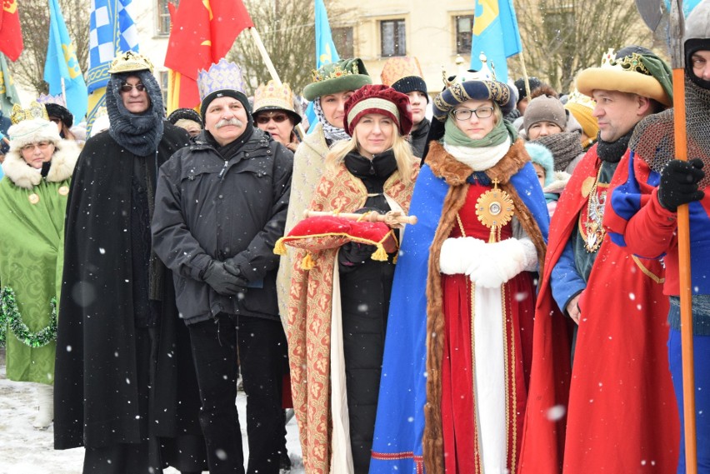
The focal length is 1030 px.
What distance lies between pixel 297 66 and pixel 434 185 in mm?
21779

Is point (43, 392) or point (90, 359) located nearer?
point (90, 359)

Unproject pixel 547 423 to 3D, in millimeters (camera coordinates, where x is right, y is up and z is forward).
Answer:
(814, -788, 4336)

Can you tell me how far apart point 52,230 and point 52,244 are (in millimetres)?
104

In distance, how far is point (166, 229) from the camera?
5.55 meters

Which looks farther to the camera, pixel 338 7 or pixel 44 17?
pixel 338 7

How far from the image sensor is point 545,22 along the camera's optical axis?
23.1 meters

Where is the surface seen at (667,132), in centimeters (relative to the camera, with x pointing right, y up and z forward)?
(110, 37, 363)

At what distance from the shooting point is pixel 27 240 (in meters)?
7.50

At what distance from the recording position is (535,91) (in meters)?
7.36

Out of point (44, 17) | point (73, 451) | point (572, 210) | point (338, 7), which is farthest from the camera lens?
point (338, 7)

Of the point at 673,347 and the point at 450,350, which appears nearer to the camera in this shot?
the point at 673,347

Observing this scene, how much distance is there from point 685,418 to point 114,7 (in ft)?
26.0

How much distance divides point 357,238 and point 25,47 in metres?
19.7

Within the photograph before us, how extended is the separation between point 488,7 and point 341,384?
4.74 meters

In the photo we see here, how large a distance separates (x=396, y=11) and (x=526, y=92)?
27078 mm

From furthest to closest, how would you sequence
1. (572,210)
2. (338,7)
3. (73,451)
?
(338,7), (73,451), (572,210)

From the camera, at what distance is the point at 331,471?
5.00 m

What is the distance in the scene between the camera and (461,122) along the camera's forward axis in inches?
187

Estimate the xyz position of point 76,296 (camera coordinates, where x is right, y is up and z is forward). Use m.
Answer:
(-1.65, -0.36, 6.08)

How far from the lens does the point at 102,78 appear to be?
31.6ft

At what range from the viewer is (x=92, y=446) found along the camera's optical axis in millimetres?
5840

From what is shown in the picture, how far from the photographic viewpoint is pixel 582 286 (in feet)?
13.9
